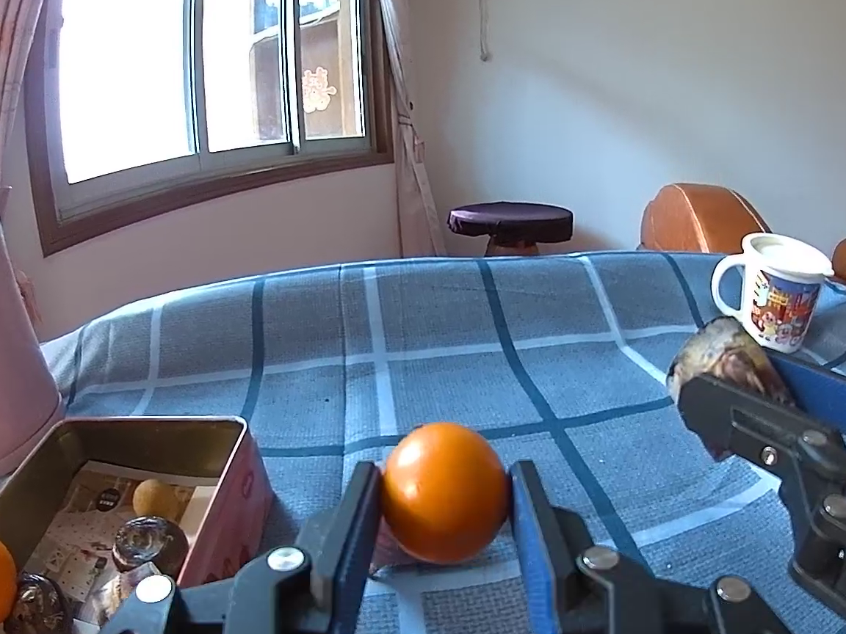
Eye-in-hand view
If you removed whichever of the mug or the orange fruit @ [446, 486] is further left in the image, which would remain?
the mug
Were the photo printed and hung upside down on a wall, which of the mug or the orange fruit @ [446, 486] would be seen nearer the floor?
the mug
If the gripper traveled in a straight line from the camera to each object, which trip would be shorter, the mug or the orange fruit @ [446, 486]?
the orange fruit
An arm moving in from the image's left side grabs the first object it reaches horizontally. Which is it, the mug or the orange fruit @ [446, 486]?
the orange fruit
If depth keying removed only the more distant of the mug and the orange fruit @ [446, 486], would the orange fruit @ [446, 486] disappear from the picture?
no
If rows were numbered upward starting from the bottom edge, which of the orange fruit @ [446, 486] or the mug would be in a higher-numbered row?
the mug
